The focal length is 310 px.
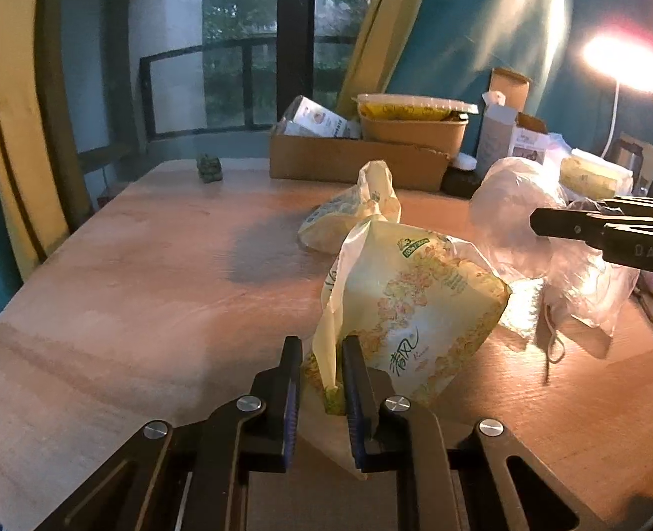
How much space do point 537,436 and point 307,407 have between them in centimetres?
14.8

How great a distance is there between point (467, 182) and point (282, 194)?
27.0 centimetres

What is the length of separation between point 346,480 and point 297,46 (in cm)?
59.7

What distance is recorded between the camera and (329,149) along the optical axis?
401 mm

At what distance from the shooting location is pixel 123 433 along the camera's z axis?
0.128m

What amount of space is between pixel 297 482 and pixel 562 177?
551mm

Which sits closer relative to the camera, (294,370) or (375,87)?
(294,370)

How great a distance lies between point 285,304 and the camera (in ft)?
0.747

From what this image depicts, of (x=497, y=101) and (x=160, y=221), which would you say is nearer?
(x=160, y=221)

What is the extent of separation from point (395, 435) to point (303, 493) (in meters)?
0.087

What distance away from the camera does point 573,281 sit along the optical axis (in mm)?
173

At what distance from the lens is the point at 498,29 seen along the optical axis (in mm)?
325

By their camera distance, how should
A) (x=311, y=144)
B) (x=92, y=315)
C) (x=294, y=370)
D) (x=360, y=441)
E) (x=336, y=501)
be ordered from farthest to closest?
(x=311, y=144), (x=92, y=315), (x=336, y=501), (x=294, y=370), (x=360, y=441)

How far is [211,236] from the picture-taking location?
0.301 metres

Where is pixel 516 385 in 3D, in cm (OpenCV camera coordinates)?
(12.9, 8.1, 16.9)

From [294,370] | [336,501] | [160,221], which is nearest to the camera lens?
[294,370]

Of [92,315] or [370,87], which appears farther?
[370,87]

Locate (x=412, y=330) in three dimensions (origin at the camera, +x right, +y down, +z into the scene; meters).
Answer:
(0.039, 0.030, 0.134)

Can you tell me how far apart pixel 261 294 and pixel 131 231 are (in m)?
0.198

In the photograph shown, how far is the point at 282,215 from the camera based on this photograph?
34.5 cm

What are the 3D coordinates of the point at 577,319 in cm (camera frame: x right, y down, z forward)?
(23.8, 5.2, 21.7)

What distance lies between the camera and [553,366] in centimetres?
17.8

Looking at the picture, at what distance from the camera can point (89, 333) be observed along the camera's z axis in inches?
7.16
